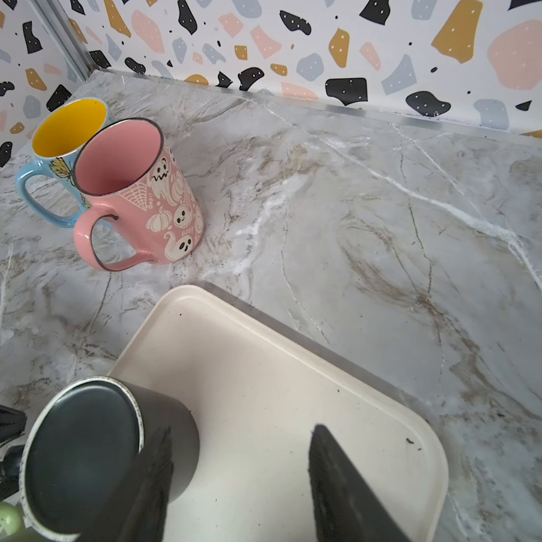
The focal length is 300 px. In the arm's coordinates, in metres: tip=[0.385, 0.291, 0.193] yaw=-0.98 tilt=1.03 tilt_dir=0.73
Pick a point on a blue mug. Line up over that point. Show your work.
Blue mug: pixel (77, 119)
Where the gripper would land: (288, 456)
Error right in the picture ≈ -0.195 m
Error up in the picture ≈ 0.303 m
Picture right, in the arm's axes = (cos(yaw), sin(yaw)) = (cos(-0.98), sin(-0.98)) = (0.557, -0.830)
Picture up, in the arm's axes = (-sin(yaw), cos(yaw)) = (0.830, 0.557)
Move = error right × picture right + error up × picture up = -0.195 × (0.557, -0.830) + 0.303 × (0.830, 0.557) = (0.143, 0.331) m
Target = tip + move = (0.385, 0.291) + (0.143, 0.331) = (0.528, 0.622) m
Distance to move = √(0.143² + 0.331²) = 0.361 m
Already lined up (within 0.02 m)? 0.361 ≥ 0.02, so no
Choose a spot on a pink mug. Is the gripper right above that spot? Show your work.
Pink mug: pixel (161, 228)
Where the gripper would land: (288, 456)
Error right in the picture ≈ -0.100 m
Error up in the picture ≈ 0.178 m
Picture right, in the arm's axes = (cos(yaw), sin(yaw)) = (cos(-0.98), sin(-0.98)) = (0.557, -0.830)
Picture up, in the arm's axes = (-sin(yaw), cos(yaw)) = (0.830, 0.557)
Move = error right × picture right + error up × picture up = -0.100 × (0.557, -0.830) + 0.178 × (0.830, 0.557) = (0.092, 0.182) m
Target = tip + move = (0.385, 0.291) + (0.092, 0.182) = (0.477, 0.473) m
Distance to move = √(0.092² + 0.182²) = 0.204 m
Lined up (within 0.02 m)? 0.204 ≥ 0.02, so no
